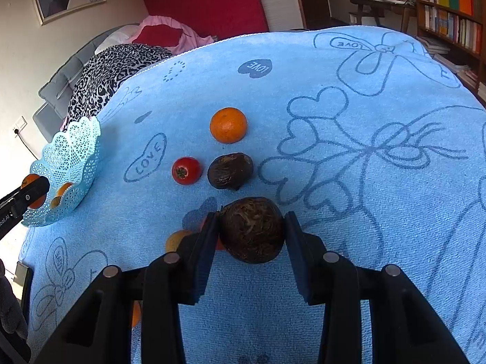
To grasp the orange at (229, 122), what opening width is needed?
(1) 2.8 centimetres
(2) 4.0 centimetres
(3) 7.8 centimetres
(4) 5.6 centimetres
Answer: 2
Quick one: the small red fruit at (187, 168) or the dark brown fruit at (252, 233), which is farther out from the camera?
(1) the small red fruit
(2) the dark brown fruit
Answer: 1
